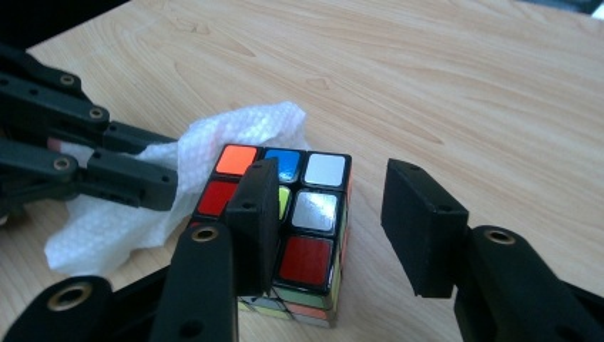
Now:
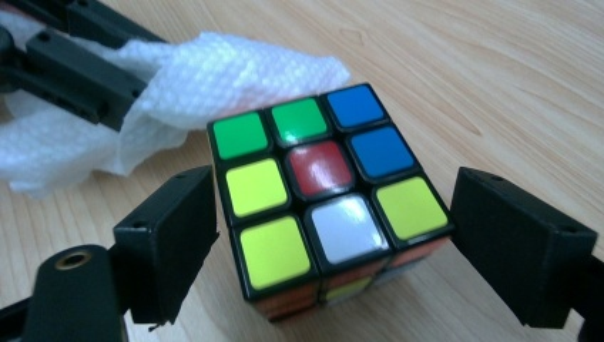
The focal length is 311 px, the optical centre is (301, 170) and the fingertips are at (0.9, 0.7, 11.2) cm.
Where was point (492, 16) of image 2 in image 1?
[429, 42]
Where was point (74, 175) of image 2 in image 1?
[119, 257]
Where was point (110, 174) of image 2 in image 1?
[145, 249]
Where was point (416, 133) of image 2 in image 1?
[388, 153]
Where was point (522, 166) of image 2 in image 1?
[482, 161]
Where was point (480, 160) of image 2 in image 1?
[446, 164]
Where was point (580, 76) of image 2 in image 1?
[511, 76]
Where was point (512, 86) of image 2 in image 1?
[458, 96]
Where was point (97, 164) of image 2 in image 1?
[136, 242]
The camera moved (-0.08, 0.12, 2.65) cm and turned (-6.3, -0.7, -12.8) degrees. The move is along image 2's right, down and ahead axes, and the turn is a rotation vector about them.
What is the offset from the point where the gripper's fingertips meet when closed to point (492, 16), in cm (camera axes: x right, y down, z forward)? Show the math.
Match in image 1: (429, 42)
Lens distortion: small
Corrected for the turn = (429, 42) rotated by (6.3, 0.7, 12.8) degrees = (470, 34)
Shift in x = 470 - 492 = -22 px
Pixels from centre = 470 - 301 = 169 px
Depth = (focal length × move right - pixels from centre × move ahead) / shift = (311 × (-0.08) - 169 × 2.65) / (-22) = (-24.88 - 447.85) / (-22) = -472.73 / (-22) = 21.5 cm
Right of the camera ≈ 13.3 cm
Down from the camera ≈ -10.8 cm
Offset = (right, down, depth) - fingertips = (13.3, -10.8, 21.5) - (0.9, 0.7, 11.2) = (12.4, -11.5, 10.3) cm
Between the fingers? no
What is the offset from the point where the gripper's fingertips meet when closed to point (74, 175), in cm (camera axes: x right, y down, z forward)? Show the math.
Match in image 1: (119, 257)
Lens distortion: small
Corrected for the turn = (119, 257) rotated by (6.3, 0.7, 12.8) degrees = (116, 180)
Shift in x = 116 - 74 = 42 px
Pixels from centre = 116 - 301 = -185 px
Depth = (focal length × move right - pixels from centre × move ahead) / shift = (311 × (-0.08) - (-185) × 2.65) / 42 = (-24.88 - (-490.25)) / 42 = 465.37 / 42 = 11.1 cm
Right of the camera = (x - centre x) × depth / focal length = (74 - 301) × 11.1 / 311 = -8.1 cm
Down from the camera = (y - centre y) × depth / focal length = (175 - 170) × 11.1 / 311 = 0.2 cm
Offset = (right, down, depth) - fingertips = (-8.1, 0.2, 11.1) - (0.9, 0.7, 11.2) = (-9.0, -0.5, -0.1) cm
Between the fingers? no
